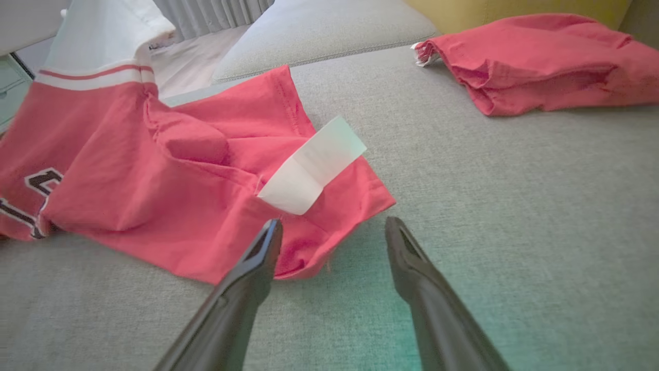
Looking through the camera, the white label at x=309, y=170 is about 13.5 centimeters away.
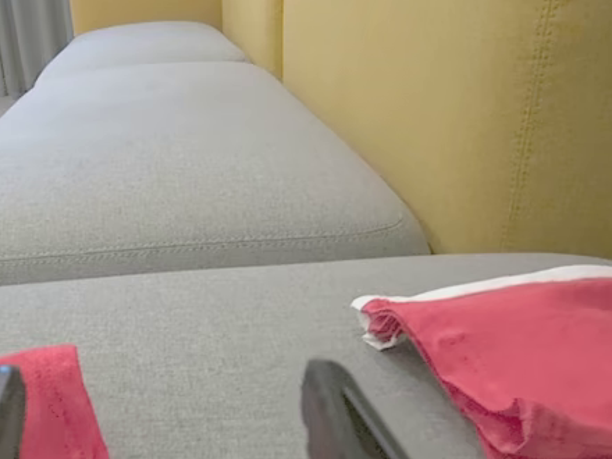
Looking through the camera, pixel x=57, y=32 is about 343.3 centimeters away.
